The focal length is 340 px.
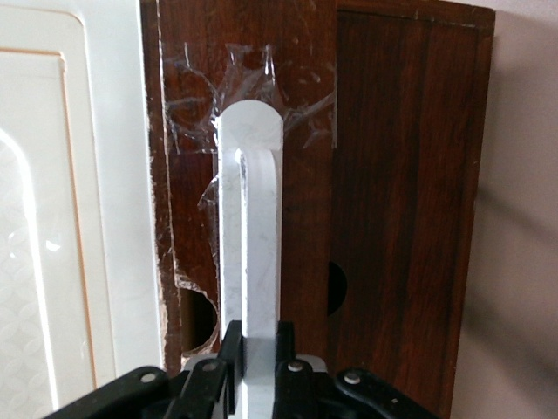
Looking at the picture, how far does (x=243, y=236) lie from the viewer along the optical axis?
0.426 feet

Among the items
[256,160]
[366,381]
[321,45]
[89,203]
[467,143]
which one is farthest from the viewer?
[467,143]

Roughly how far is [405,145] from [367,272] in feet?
0.280

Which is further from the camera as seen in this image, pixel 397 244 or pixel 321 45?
pixel 397 244

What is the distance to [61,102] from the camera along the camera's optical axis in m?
0.174

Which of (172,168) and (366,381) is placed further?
(172,168)

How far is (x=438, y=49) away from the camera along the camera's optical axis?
20.0 centimetres

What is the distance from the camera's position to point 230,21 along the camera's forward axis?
142 millimetres

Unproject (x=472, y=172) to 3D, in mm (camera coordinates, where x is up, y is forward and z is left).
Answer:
(28, 225, -128)

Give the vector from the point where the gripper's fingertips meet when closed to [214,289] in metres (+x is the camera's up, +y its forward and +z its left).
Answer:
(0.015, 0.004, 0.021)

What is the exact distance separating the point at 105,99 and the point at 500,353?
11.27 inches

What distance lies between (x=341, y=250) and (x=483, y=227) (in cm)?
10.2

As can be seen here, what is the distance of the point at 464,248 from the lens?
239 mm

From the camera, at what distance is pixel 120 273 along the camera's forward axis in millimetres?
196

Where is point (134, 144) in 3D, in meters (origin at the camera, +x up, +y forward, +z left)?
(0.038, 0.183, 0.080)

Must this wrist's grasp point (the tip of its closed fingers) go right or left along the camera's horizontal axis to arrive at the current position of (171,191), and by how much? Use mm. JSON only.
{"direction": "left", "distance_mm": 38}

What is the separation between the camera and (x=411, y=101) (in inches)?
8.00

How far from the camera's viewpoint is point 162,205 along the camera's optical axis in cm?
16.0

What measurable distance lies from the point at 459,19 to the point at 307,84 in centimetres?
12.0

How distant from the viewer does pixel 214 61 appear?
14.4cm

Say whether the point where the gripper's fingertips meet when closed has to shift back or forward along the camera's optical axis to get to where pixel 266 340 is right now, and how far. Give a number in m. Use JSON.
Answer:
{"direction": "back", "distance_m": 0.028}

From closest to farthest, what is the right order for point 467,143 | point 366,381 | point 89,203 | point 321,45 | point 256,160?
1. point 366,381
2. point 256,160
3. point 321,45
4. point 89,203
5. point 467,143

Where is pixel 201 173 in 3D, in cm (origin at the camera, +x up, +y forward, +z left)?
(1.9, 15.4, 3.6)

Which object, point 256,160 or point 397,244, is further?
point 397,244

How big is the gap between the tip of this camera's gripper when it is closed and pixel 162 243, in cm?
6.2

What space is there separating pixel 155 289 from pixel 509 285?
21.9 centimetres

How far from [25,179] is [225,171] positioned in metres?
0.115
